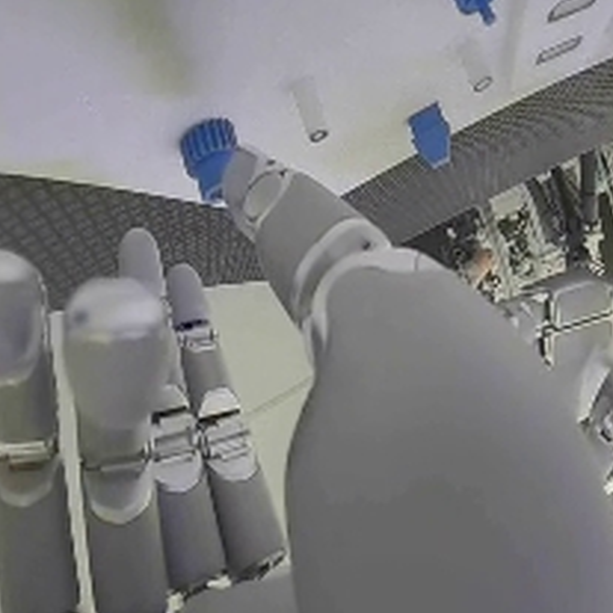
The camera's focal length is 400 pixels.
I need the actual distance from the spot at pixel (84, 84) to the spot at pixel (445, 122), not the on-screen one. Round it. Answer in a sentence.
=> distance from the spot at pixel (84, 84) to the spot at pixel (445, 122) is roughly 17 cm
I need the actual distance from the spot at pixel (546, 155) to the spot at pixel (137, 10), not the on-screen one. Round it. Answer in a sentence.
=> distance from the spot at pixel (546, 155) to the spot at pixel (137, 10) is roughly 50 cm
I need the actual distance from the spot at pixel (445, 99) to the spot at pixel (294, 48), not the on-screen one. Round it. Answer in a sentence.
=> distance from the spot at pixel (445, 99) to the spot at pixel (294, 48) is roughly 11 cm
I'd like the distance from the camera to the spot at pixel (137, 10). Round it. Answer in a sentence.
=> The spot at pixel (137, 10) has a depth from the camera of 8 cm.
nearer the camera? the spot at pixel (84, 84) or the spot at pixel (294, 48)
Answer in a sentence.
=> Of the spot at pixel (84, 84) and the spot at pixel (294, 48), the lower depth value goes to the spot at pixel (84, 84).
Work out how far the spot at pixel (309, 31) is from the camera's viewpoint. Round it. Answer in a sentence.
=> The image puts the spot at pixel (309, 31) at a depth of 11 cm.
